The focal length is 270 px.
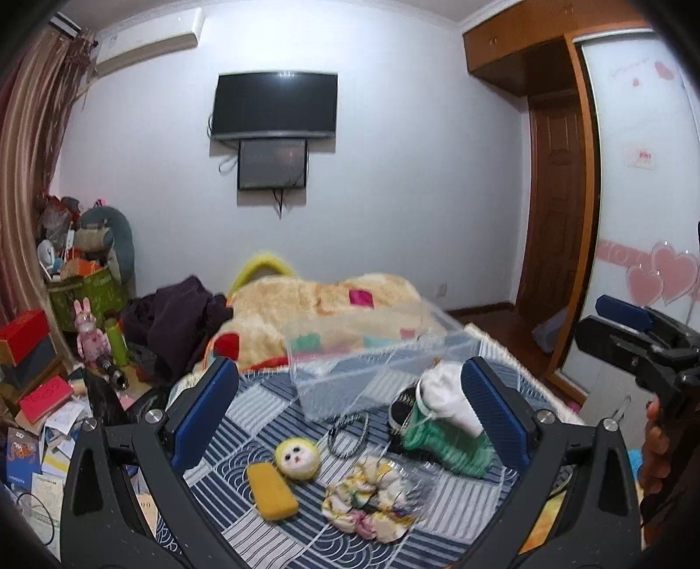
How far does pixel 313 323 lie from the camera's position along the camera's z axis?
432mm

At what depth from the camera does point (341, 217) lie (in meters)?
1.605

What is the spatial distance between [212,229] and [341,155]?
0.884 meters

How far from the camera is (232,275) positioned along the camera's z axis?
5.006 ft

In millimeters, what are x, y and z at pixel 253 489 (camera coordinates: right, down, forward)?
(-93, 199, 190)

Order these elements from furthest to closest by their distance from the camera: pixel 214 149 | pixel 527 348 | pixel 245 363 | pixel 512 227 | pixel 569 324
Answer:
pixel 512 227 → pixel 527 348 → pixel 214 149 → pixel 569 324 → pixel 245 363

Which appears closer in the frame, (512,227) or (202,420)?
(202,420)

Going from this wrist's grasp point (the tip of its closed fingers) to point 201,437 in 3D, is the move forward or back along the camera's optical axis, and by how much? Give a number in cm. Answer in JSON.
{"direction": "back", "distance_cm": 5.8}

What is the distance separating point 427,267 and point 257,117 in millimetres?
1486

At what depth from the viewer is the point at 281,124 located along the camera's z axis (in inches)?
50.26

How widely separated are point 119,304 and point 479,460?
1778 millimetres

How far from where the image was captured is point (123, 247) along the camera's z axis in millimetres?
1153

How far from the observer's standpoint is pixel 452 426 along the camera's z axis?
0.782 feet

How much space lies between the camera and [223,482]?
212mm

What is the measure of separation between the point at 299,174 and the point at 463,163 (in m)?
1.183

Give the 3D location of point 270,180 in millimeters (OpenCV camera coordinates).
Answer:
(-439, -566, 1360)

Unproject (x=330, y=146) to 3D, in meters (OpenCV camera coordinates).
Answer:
(-0.121, -0.809, 1.453)

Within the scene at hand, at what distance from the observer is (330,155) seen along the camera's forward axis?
1469 millimetres

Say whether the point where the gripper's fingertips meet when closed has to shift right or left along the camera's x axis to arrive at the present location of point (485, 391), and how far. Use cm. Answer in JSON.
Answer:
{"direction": "right", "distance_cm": 5.4}

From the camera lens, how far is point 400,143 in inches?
61.10

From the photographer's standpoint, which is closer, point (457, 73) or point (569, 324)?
point (569, 324)

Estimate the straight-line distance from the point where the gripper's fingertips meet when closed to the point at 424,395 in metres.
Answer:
0.175

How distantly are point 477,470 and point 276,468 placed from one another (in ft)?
0.720

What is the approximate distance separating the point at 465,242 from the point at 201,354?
1.873 m

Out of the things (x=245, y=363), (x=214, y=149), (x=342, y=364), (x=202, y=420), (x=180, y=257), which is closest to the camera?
(x=202, y=420)

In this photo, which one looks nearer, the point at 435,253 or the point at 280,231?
the point at 280,231

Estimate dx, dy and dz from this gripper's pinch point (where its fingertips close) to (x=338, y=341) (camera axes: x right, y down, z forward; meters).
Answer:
(-0.020, 0.064, 0.322)
